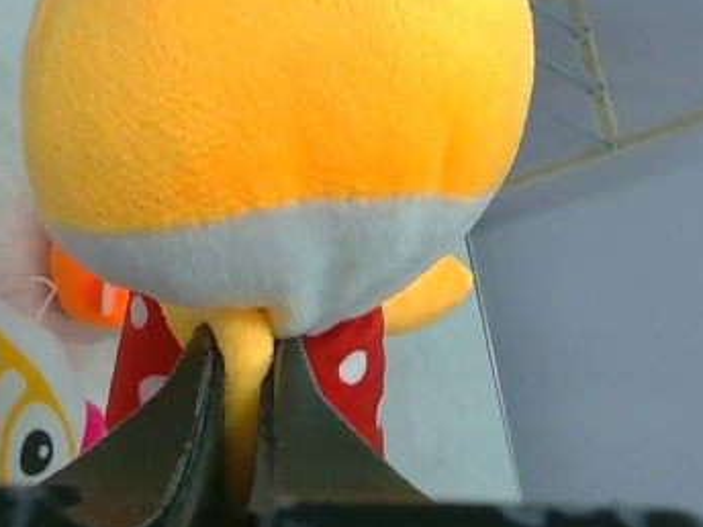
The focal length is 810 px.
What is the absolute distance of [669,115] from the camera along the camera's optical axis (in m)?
0.834

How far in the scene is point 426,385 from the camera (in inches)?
29.50

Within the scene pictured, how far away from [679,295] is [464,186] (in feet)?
2.500

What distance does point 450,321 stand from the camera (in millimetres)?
815

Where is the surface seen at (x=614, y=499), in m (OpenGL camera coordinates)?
(0.268, -0.242, -0.848)

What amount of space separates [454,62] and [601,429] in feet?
2.657

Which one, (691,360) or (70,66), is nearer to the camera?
(70,66)

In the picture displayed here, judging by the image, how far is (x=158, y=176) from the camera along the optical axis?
0.351 ft

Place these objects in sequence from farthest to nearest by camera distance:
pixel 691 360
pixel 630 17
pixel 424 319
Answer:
pixel 630 17 → pixel 691 360 → pixel 424 319

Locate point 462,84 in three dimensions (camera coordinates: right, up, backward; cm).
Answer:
(1.6, 2.5, -11.5)

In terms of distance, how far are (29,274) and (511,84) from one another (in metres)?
0.394

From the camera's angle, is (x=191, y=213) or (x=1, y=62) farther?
(x=1, y=62)

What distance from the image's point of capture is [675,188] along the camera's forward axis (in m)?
0.828

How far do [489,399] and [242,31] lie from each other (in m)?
0.763

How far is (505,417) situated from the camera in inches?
33.58

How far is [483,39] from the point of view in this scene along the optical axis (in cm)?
11.7

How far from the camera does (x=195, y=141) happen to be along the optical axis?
4.20 inches

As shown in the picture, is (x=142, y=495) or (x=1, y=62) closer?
(x=142, y=495)

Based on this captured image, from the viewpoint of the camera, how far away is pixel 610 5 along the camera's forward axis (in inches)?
34.49

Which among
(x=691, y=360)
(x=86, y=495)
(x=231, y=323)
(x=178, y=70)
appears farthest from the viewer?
(x=691, y=360)

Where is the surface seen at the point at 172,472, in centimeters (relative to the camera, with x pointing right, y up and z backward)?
(-1.8, -2.1, -8.0)

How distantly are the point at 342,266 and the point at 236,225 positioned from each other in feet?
0.062

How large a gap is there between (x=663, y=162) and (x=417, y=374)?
0.339 m
